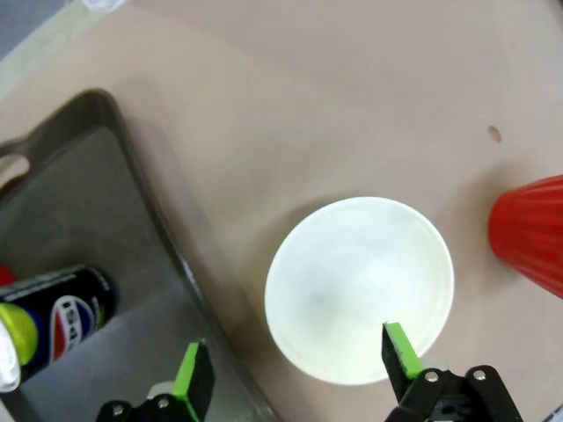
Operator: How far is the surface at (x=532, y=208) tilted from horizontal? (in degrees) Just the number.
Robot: 81
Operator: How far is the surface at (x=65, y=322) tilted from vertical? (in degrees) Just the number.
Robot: 4
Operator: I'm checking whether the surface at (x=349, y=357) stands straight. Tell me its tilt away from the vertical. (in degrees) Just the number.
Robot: 14
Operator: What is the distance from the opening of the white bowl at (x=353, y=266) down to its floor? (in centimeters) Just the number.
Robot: 4.3
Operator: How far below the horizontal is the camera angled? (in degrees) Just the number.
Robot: 88
